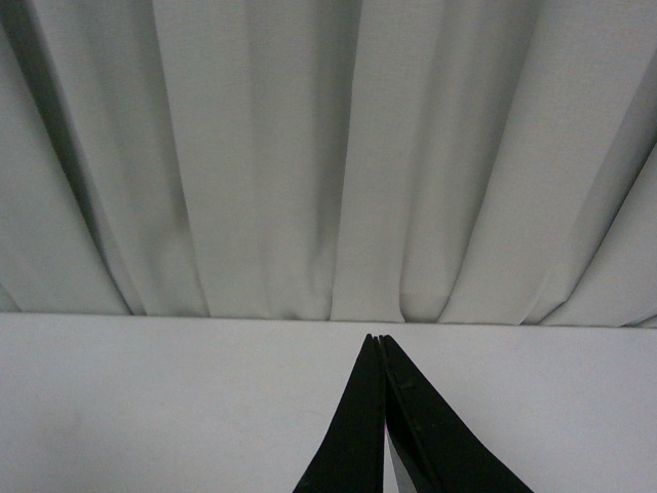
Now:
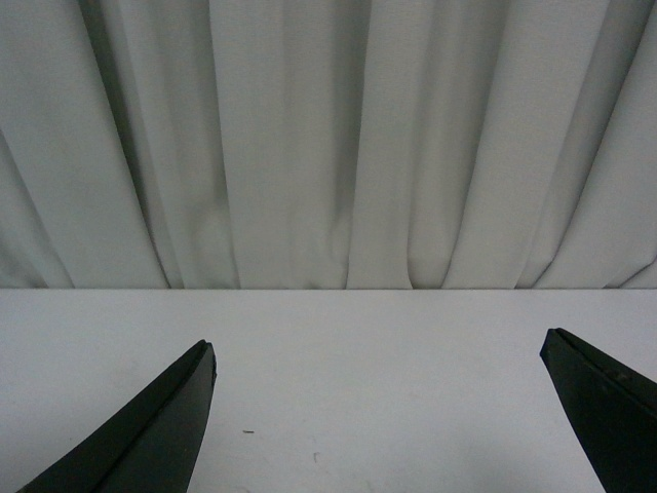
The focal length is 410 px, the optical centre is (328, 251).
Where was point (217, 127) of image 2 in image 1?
[173, 142]
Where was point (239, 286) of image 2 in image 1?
[208, 314]
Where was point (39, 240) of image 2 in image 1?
out of view
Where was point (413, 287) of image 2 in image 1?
[405, 320]
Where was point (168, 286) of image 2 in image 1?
[129, 311]
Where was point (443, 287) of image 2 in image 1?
[440, 321]
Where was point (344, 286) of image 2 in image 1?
[327, 317]
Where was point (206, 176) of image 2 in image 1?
[163, 196]
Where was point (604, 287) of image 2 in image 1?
[621, 326]
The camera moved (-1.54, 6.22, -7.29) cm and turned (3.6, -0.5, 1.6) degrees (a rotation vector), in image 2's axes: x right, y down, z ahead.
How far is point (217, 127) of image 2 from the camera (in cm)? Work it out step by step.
Match in image 1: (173, 142)
Lens distortion: small
With the camera's turn undone = (173, 142) rotated by (-3.6, 0.5, -1.6) degrees = (177, 174)
Parallax in y = 174 - 127 = 47 px
Pixels from centre = 174 - 251 = -77 px
Depth = (focal length * move down - pixels from centre * move ahead) / parallax = (410 * 6.22 - (-77) * (-7.29)) / 47 = (2550.2 - 561.33) / 47 = 1988.87 / 47 = 42.3 cm
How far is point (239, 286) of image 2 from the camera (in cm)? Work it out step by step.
Match in image 1: (208, 314)
Lens distortion: small
With the camera's turn undone = (208, 314) rotated by (-3.6, 0.5, -1.6) degrees = (213, 344)
Parallax in y = 344 - 286 = 58 px
Pixels from centre = 344 - 251 = 93 px
Depth = (focal length * move down - pixels from centre * move ahead) / parallax = (410 * 6.22 - 93 * (-7.29)) / 58 = (2550.2 - (-677.97)) / 58 = 3228.17 / 58 = 55.7 cm
